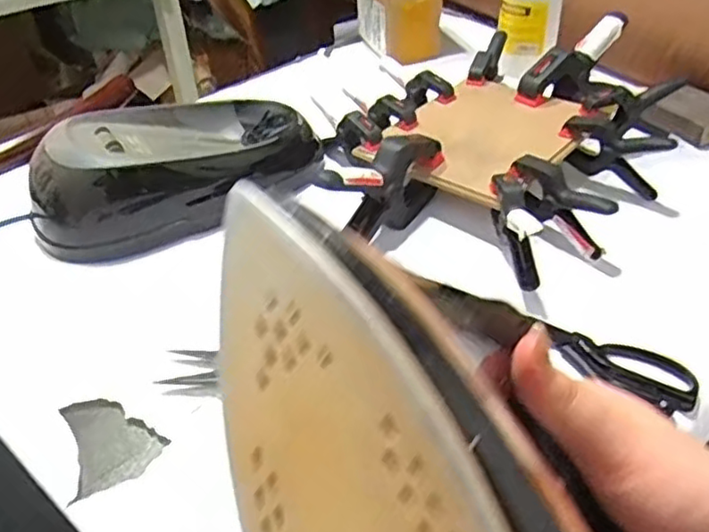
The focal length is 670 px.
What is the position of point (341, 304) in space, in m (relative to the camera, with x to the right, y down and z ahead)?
(-0.004, 0.011, 0.184)

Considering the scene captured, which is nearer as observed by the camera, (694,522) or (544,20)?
(694,522)

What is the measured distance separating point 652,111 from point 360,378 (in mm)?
694

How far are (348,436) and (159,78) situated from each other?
80.74 inches

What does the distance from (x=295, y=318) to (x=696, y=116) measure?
0.702 meters

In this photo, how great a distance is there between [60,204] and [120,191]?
0.190ft

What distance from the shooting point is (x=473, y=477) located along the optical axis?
0.550ft

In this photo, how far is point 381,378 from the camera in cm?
18.2

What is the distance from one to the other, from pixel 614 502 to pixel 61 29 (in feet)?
7.533

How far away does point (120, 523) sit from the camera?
1.427 ft

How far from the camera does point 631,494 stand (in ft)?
0.840

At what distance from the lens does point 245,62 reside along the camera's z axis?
2.150 m

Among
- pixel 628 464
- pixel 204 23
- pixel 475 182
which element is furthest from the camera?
pixel 204 23

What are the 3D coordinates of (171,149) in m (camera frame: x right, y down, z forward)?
(-0.187, -0.119, 0.687)

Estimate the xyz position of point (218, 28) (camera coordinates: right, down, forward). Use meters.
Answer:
(-0.416, -0.726, 2.048)

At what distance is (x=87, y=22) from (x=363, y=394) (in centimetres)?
221.8

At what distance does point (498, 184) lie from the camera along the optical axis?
23.41 inches

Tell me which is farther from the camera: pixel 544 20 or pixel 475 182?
pixel 544 20

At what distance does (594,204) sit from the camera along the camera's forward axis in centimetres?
58.9

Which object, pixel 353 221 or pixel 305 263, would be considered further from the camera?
pixel 353 221

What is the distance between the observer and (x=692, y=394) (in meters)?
0.479

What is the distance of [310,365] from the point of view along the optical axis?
0.197 m

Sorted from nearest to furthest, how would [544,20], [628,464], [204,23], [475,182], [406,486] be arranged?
[406,486] < [628,464] < [475,182] < [544,20] < [204,23]
